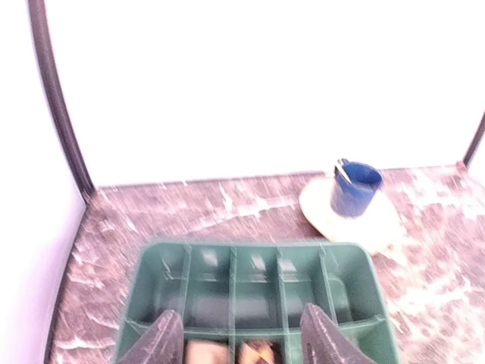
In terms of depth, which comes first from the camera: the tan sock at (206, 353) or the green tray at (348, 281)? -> The tan sock is closer.
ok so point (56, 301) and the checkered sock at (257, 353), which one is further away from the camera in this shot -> Point (56, 301) is the farther one.
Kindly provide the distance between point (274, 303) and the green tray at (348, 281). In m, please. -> I get 0.121 m.
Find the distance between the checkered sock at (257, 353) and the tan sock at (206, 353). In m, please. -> Just about 0.058 m.
